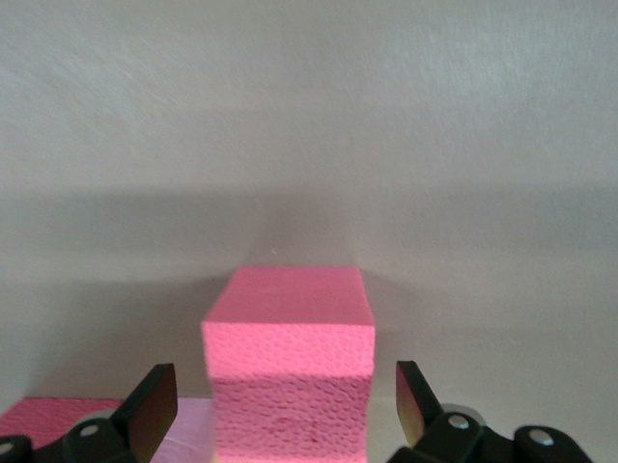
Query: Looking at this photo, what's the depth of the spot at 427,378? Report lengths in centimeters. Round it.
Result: 20 cm.
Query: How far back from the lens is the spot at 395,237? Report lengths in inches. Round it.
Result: 7 in.
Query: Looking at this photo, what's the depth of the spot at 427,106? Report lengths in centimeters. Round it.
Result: 17 cm.
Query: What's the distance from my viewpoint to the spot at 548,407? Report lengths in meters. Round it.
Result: 0.20 m.
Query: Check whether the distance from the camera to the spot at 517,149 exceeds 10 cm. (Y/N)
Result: Y.
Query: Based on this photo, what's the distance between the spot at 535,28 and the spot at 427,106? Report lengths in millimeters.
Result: 55 mm.
